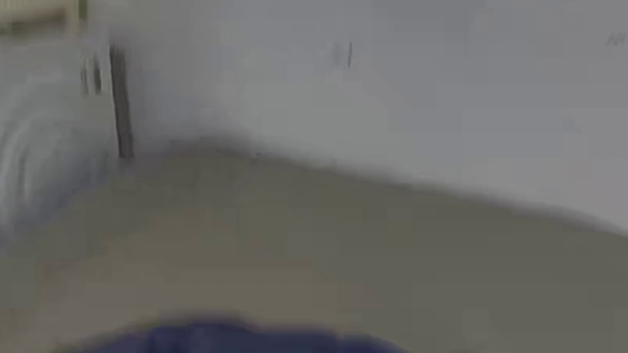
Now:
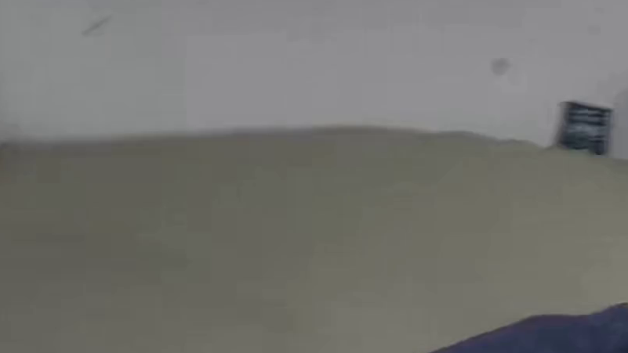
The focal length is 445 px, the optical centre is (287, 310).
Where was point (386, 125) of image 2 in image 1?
[585, 217]
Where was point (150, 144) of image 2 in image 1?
[379, 187]
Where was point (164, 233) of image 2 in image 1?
[431, 302]
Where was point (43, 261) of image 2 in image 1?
[322, 302]
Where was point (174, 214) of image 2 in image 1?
[433, 283]
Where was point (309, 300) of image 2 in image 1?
out of view
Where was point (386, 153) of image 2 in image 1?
[591, 252]
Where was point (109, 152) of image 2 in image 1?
[341, 186]
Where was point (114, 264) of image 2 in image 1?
[394, 325]
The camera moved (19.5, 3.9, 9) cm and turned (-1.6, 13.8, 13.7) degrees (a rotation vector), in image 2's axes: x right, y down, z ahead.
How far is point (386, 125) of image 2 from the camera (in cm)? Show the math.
Same point in image 1: (585, 217)
Lens distortion: too large to triangulate
Estimated depth ≈ 102.6 cm
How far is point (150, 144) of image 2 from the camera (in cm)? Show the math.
Same point in image 1: (379, 187)
Lens distortion: too large to triangulate
Estimated depth ≈ 89.2 cm
